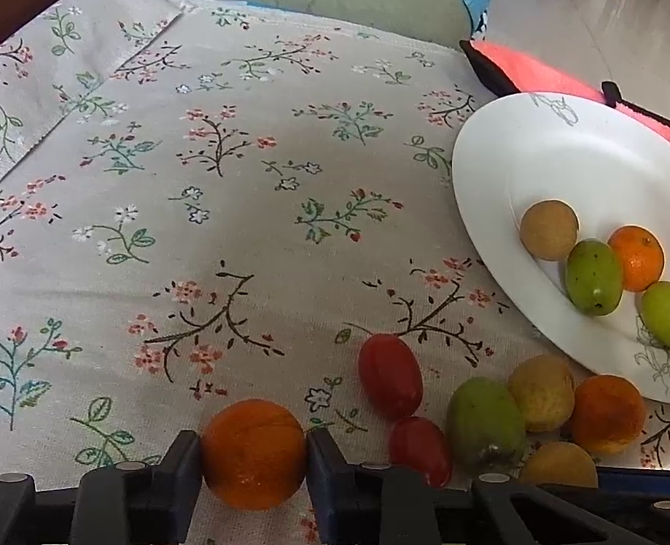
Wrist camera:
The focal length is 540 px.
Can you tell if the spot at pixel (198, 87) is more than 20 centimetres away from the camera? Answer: Yes.
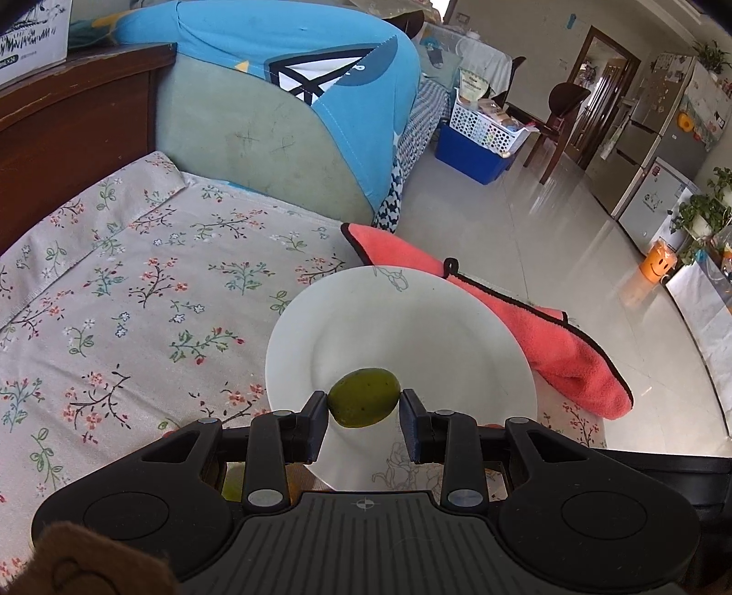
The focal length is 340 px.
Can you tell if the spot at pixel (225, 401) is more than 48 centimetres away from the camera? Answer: No.
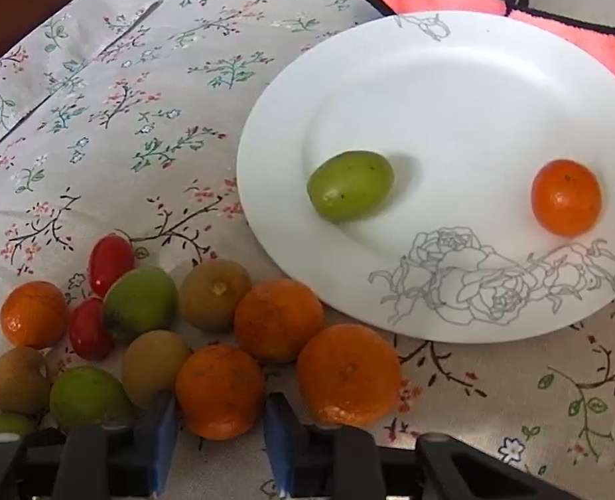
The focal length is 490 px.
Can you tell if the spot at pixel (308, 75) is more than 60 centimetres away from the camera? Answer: No.
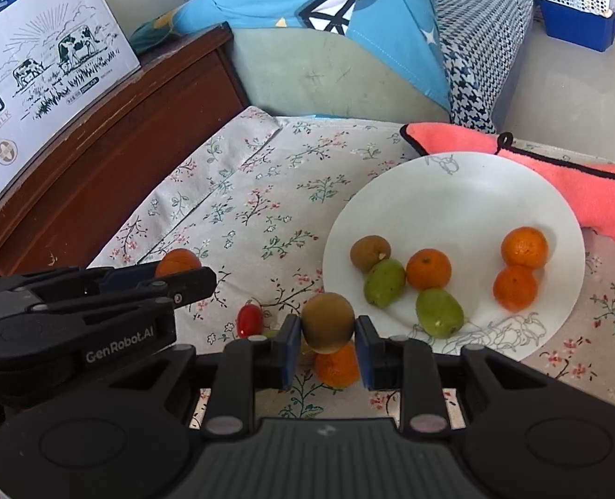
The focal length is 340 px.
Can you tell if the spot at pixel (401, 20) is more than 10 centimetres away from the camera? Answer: Yes.
